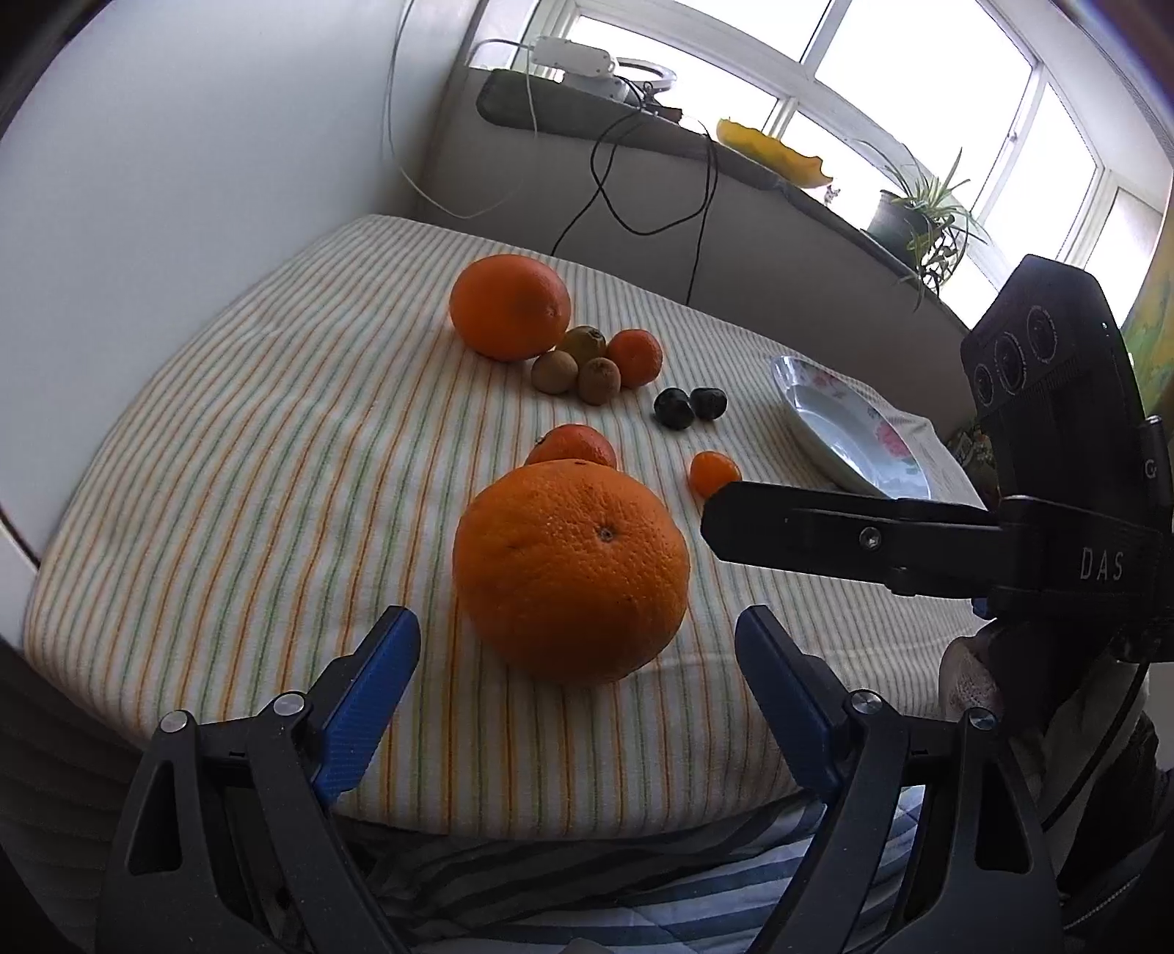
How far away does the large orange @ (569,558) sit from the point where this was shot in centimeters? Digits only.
11.3

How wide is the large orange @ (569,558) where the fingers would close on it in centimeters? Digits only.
6.7

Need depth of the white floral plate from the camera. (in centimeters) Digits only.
35.6

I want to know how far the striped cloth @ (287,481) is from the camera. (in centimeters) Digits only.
15.0

